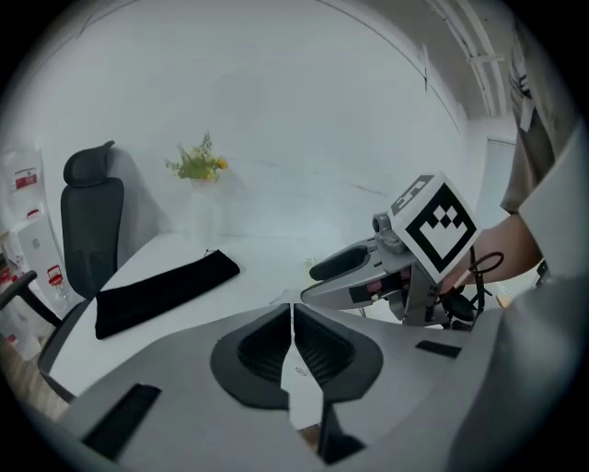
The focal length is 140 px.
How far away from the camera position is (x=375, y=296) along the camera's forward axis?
11.9 centimetres

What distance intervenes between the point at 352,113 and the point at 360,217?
1.727 ft

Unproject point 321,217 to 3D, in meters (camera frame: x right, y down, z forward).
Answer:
(0.133, -0.091, 0.660)

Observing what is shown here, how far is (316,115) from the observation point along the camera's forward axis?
1.489ft

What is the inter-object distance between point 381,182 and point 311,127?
497 mm

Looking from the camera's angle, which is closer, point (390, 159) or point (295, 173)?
point (295, 173)

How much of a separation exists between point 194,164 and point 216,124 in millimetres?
203

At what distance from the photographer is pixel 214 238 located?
0.464 meters

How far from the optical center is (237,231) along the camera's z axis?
561 mm

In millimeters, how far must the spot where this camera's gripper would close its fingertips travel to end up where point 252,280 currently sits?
269

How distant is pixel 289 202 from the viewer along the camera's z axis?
0.581 metres

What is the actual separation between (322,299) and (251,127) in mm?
566

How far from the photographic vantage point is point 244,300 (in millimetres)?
279

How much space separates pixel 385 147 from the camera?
0.601m

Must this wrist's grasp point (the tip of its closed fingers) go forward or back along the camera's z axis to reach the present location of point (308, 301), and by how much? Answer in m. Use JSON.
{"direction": "forward", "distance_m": 0.037}

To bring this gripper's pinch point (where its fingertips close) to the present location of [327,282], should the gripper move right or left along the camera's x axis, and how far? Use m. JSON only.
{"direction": "right", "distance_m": 0.028}

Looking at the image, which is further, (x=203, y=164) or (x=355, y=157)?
(x=355, y=157)

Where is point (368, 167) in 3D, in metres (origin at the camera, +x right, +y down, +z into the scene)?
(0.382, -0.353, 0.623)

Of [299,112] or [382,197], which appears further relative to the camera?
[382,197]

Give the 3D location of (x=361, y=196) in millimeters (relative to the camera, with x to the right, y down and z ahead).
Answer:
(357, -208, 683)

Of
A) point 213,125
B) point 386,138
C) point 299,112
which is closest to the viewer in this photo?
point 213,125

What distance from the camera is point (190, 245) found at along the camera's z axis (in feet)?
1.380

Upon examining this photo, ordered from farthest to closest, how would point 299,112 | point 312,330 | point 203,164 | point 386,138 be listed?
point 386,138, point 299,112, point 203,164, point 312,330

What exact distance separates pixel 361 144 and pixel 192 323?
0.865 m

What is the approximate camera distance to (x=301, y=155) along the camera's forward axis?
1.681 ft

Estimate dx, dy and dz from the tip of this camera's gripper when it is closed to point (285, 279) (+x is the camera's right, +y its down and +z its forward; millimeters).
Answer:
(-31, 68, 263)

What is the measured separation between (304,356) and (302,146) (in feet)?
2.000
